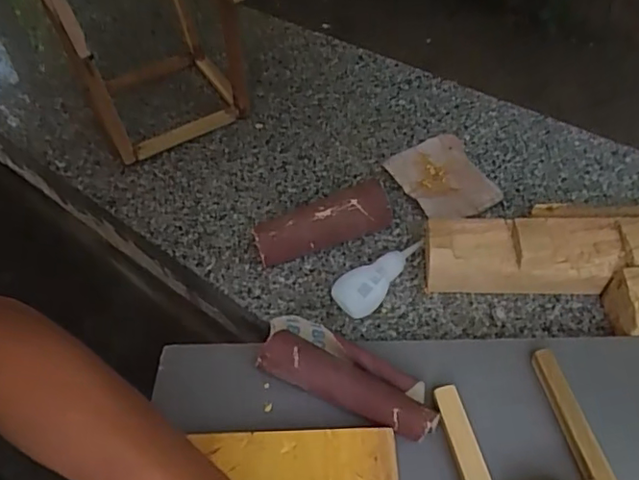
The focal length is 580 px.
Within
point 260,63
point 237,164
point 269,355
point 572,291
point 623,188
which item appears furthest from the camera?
point 260,63

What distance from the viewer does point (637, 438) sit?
308 millimetres

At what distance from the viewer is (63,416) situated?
10.34 inches

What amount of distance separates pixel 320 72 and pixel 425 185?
0.19m

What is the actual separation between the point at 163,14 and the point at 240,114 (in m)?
0.29

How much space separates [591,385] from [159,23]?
632 millimetres

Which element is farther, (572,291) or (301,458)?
(572,291)

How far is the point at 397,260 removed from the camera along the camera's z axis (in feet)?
1.32

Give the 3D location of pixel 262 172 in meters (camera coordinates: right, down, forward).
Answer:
(-0.048, -0.057, 0.487)

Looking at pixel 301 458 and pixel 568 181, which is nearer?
pixel 301 458

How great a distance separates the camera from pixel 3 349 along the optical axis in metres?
0.27

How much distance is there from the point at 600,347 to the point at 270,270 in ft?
0.72

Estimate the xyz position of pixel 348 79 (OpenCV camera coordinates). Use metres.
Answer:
(0.028, -0.157, 0.559)

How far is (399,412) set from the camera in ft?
1.01

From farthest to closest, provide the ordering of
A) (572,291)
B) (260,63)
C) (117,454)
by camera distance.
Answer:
(260,63) > (572,291) > (117,454)

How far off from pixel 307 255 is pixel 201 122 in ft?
0.61

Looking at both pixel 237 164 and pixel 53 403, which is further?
pixel 237 164

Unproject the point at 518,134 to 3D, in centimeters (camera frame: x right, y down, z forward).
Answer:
(17.1, -9.1, 49.3)

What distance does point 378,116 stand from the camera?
522 mm

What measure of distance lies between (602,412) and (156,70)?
516 millimetres

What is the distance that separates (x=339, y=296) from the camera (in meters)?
0.39

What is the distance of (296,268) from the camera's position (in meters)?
0.42

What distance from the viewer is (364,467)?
295 millimetres
